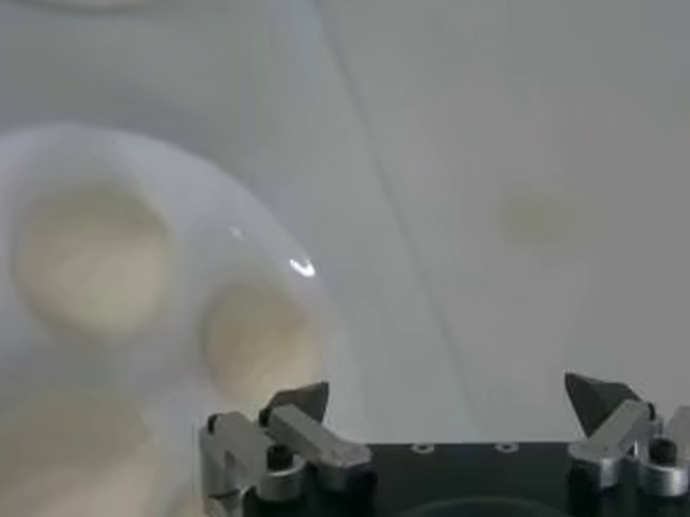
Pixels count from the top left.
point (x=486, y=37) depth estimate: 22.3 in
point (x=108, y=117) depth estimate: 16.3 in
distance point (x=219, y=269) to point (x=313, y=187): 6.9 in
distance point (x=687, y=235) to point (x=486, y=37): 10.8 in
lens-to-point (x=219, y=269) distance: 16.6 in
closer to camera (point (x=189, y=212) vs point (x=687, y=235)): point (x=189, y=212)
